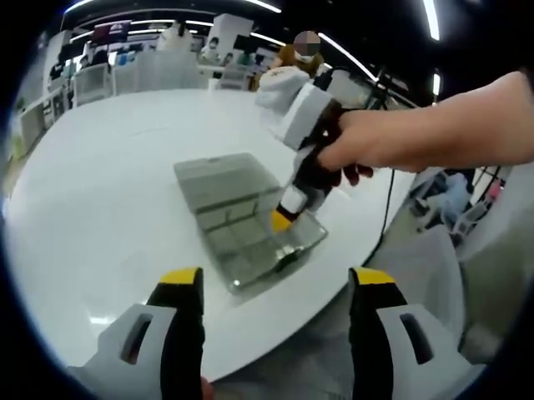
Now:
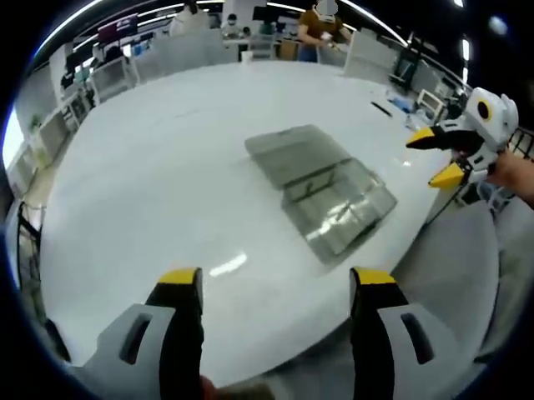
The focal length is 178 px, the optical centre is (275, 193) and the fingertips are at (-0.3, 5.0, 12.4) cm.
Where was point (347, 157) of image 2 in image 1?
[275, 186]
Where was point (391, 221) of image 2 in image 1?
[322, 251]
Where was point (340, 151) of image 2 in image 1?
[270, 180]
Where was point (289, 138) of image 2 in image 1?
[219, 165]
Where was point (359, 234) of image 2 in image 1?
[276, 266]
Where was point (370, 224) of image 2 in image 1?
[291, 256]
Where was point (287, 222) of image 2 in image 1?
[201, 250]
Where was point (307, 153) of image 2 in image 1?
[232, 181]
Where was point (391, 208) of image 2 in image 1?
[321, 239]
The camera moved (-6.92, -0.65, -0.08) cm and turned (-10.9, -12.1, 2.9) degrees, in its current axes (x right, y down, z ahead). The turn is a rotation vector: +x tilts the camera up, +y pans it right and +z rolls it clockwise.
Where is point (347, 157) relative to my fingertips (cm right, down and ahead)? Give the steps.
Same point in image 1: (275, 186)
Lens distortion: too large to triangulate
Depth by eye ≈ 30.7 cm
Right of the camera ≈ 13.5 cm
Down from the camera ≈ -6.8 cm
Offset = (right, down, depth) − fingertips = (13.5, -6.8, 30.7) − (-0.3, 5.0, 12.4) = (13.8, -11.8, 18.3) cm
If I closed now, would that point be between the fingertips? no
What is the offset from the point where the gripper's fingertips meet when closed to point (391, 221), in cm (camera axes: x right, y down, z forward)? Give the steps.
Same point in image 1: (322, 251)
Lens distortion: too large to triangulate
Depth by eye ≈ 27.6 cm
Right of the camera ≈ 21.7 cm
Down from the camera ≈ 5.2 cm
Offset = (right, down, depth) − fingertips = (21.7, 5.2, 27.6) − (-0.3, 5.0, 12.4) = (22.0, 0.2, 15.2) cm
If I closed now, would that point be between the fingertips? no
